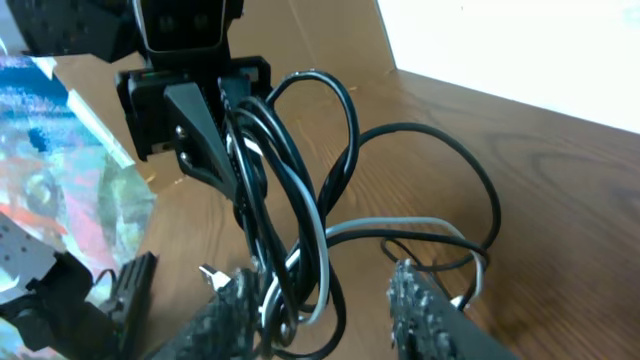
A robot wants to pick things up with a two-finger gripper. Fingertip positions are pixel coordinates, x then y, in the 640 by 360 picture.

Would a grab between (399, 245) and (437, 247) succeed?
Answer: No

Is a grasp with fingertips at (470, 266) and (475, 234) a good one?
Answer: No

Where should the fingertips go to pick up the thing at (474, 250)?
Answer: [[414, 261], [421, 232]]

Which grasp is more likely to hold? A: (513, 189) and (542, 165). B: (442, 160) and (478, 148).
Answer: B

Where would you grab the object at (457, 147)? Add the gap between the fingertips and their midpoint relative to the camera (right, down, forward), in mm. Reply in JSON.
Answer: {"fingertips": [[442, 160], [468, 142]], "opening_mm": 57, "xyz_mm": [224, -43, 522]}

